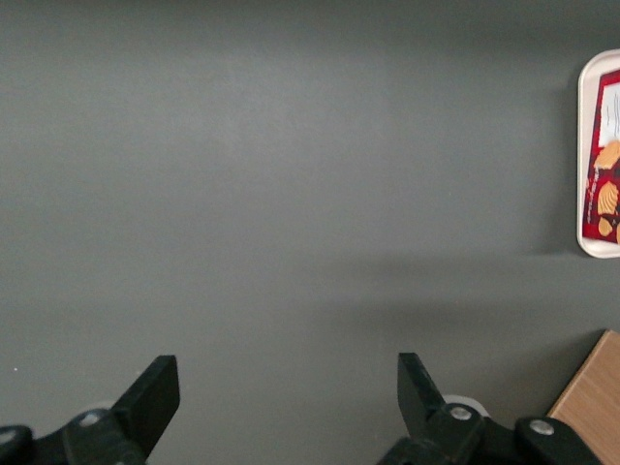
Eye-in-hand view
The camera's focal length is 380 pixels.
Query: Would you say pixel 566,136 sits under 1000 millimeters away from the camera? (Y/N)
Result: Y
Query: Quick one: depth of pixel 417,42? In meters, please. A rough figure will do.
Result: 0.49 meters
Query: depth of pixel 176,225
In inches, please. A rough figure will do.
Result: 22 inches
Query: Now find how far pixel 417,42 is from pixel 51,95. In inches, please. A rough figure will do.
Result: 20 inches
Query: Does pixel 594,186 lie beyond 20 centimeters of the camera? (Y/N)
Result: Y
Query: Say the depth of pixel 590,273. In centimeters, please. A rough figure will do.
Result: 53 centimeters
